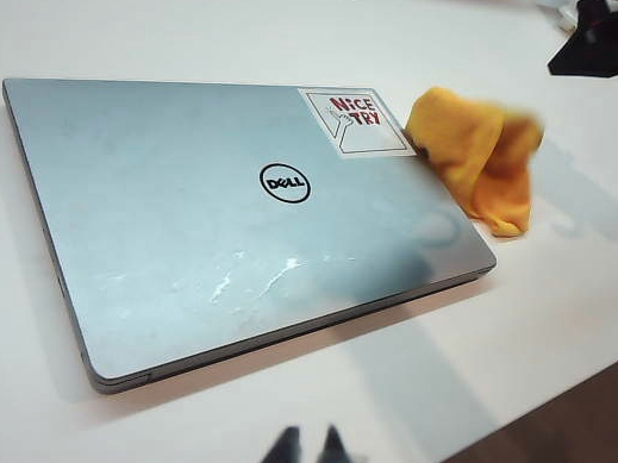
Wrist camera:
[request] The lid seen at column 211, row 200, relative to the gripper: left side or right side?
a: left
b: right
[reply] a
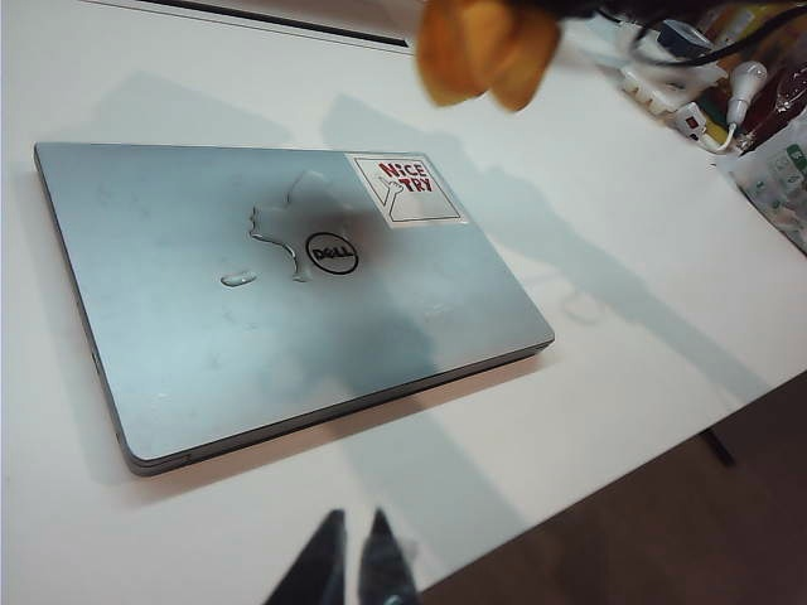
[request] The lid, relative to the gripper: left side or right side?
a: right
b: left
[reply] b
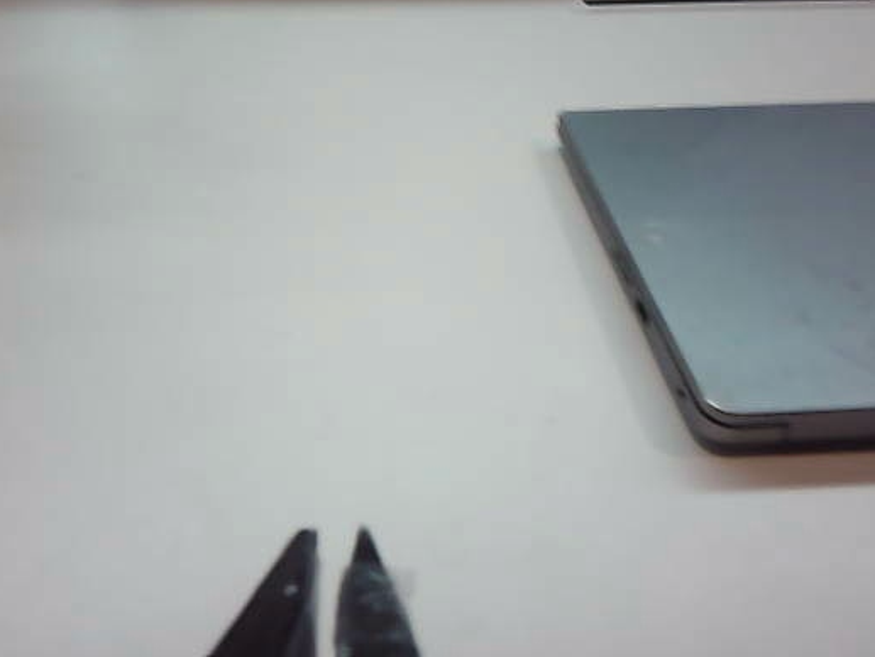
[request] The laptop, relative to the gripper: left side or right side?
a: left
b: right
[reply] b
